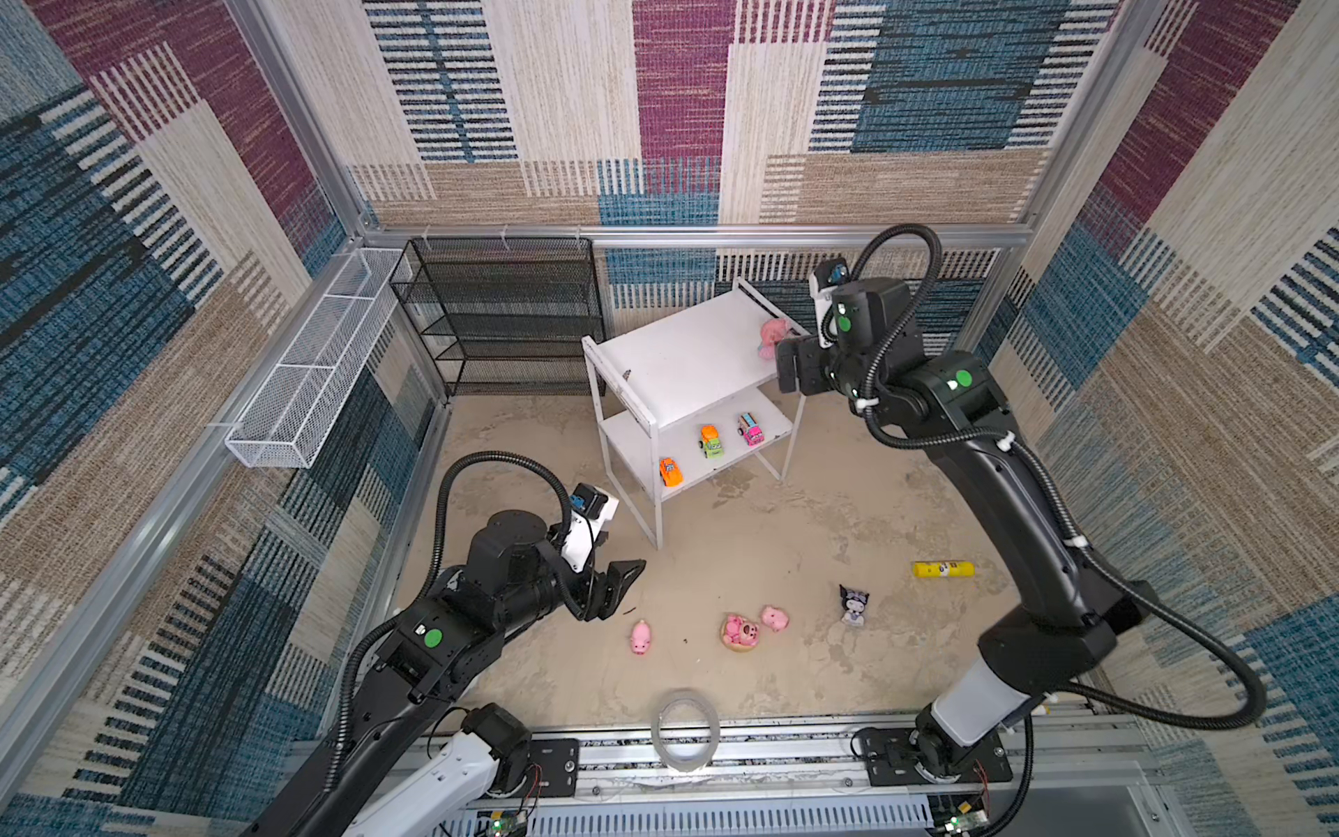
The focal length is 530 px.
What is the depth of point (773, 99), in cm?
80.6
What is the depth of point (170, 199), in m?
0.60
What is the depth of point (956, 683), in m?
0.60
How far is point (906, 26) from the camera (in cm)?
73.4
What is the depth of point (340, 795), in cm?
41.0
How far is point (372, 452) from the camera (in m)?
0.99
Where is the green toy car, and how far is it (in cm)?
(709, 441), 88.4 cm
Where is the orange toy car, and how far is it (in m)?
(671, 474), 0.845 m
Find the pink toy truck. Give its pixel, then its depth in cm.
(751, 433), 89.9 cm
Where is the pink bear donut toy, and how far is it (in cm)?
(739, 634), 83.7 cm
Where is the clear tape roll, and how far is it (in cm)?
(678, 764), 72.5 cm
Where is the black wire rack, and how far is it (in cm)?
(495, 314), 112.0 cm
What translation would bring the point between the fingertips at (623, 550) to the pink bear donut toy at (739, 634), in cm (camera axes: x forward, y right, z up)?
14.9, 16.9, -16.5
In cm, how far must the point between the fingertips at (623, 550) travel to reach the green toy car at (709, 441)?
27.0
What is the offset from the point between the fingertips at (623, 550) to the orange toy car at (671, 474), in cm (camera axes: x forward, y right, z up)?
15.7, 6.1, 8.7
